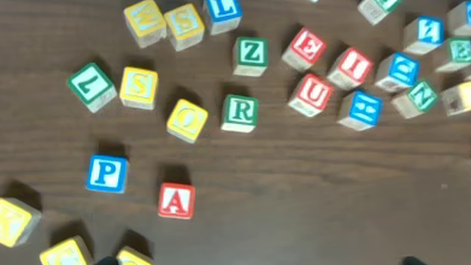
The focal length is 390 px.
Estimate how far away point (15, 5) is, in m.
0.374
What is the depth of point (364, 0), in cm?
43.7
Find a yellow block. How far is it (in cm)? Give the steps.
Position in the image: (141, 13)
Edges: (130, 24), (160, 10)
Size in pixels = sqrt((160 - 130)^2 + (24 - 10)^2) = 33 px
True size: about 3.1 cm
Depth = focal length * true size / size in pixels = 390 * 3.1 / 33 = 36.6 cm
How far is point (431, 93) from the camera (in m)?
0.425
